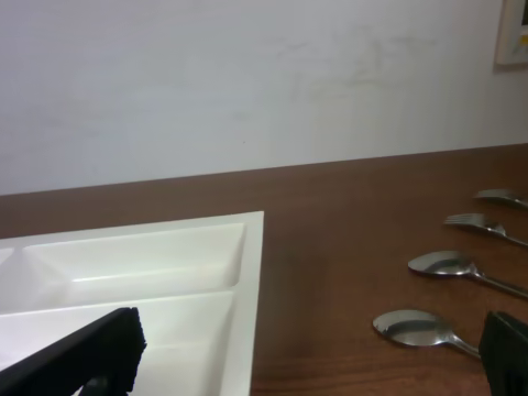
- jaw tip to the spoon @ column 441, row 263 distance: 30.1 cm
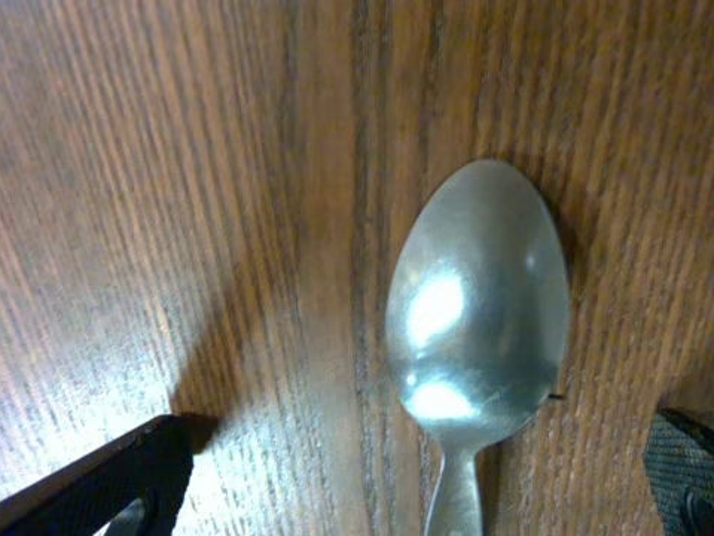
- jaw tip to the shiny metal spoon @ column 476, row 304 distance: 3.6 cm
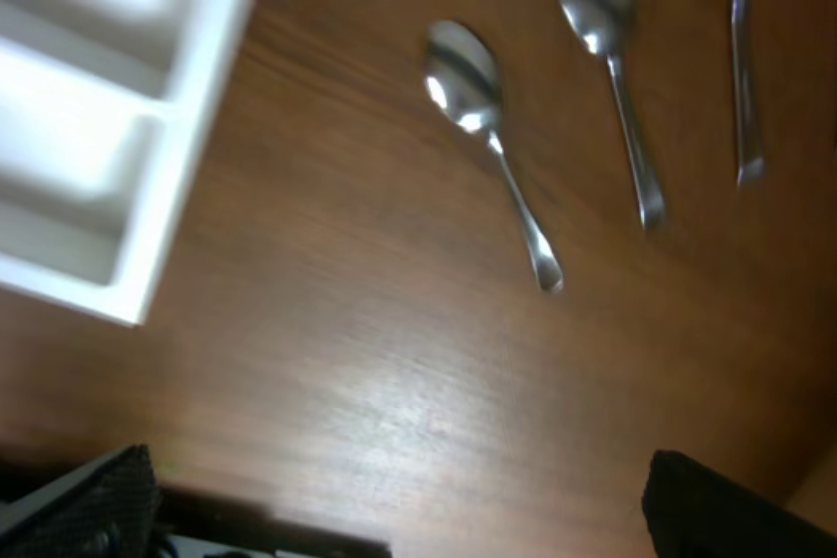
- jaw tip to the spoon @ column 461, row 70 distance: 27.5 cm
